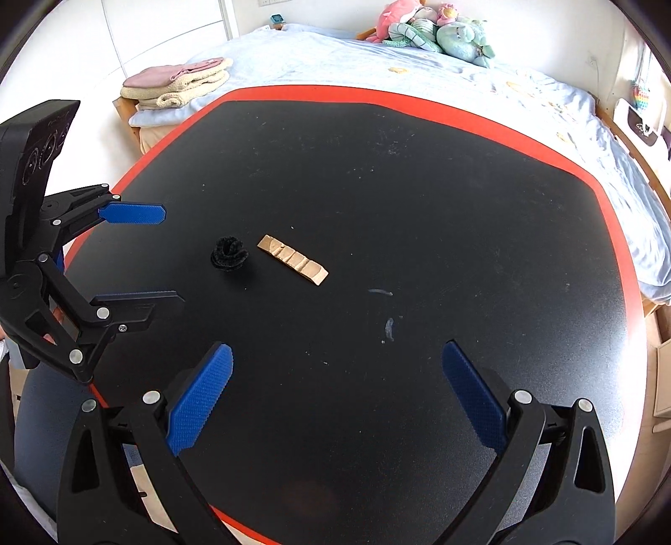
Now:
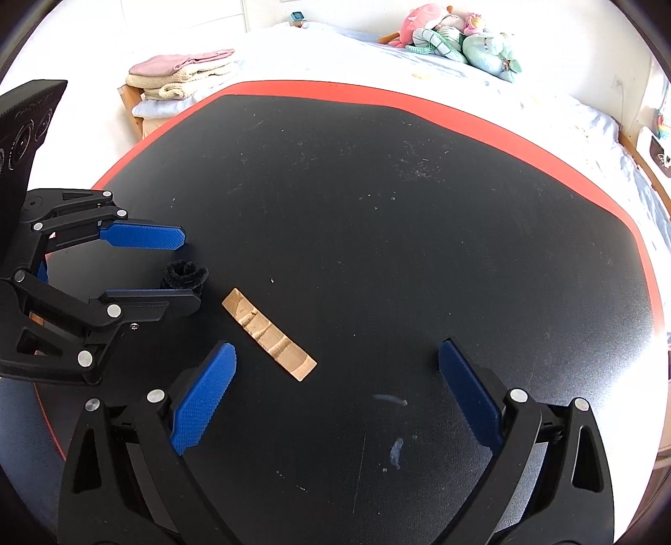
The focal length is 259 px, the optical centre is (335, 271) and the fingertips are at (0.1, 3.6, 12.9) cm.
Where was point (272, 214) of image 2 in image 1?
[287, 187]
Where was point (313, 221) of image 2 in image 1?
[318, 189]
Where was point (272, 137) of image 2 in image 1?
[276, 134]
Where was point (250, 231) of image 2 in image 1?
[272, 199]
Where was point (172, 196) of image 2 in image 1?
[202, 183]
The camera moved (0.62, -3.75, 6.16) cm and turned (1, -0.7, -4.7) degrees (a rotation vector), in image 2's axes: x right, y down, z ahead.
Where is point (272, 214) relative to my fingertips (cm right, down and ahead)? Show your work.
Match in image 1: (287, 187)
Lens distortion: too large to triangulate
Depth: about 16.3 cm
Right of the camera: about -4.1 cm
Down from the camera: about -3.8 cm
Offset = (right, down, depth) - fingertips = (-4.1, -3.8, 16.3) - (0.1, 3.6, 12.9) = (-4.2, -7.4, 3.4) cm
If I closed now, would that point be between the fingertips? no
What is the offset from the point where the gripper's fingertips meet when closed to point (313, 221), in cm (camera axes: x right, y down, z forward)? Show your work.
Match in image 1: (318, 189)
Lens distortion: too large to triangulate
Depth: about 15.8 cm
Right of the camera = (x - centre x) * depth / focal length = (313 - 335) * 15.8 / 259 = -1.3 cm
Down from the camera = (y - centre y) * depth / focal length = (221 - 271) * 15.8 / 259 = -3.1 cm
Offset = (right, down, depth) - fingertips = (-1.3, -3.1, 15.8) - (0.1, 3.6, 12.9) = (-1.4, -6.7, 2.9) cm
If I closed now, would that point be between the fingertips? no
